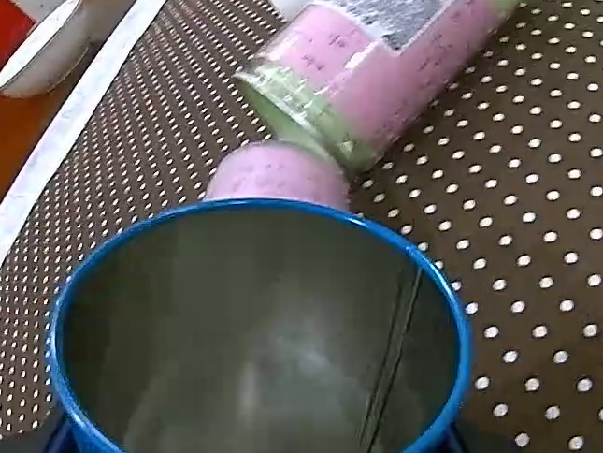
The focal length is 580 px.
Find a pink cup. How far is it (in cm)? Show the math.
Location: (276, 176)
Edges: (217, 168), (344, 179)
Size in pixels = √((344 - 217)² + (179 - 168)²) = 127 px
Real size ≈ 4.6 cm
Depth = focal length × real size / size in pixels = 580 × 4.6 / 127 = 21.0 cm
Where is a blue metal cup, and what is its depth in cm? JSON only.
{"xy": [257, 399], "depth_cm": 13.5}
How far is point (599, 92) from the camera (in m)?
0.190
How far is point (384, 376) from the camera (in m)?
0.120
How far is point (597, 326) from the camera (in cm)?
14.7
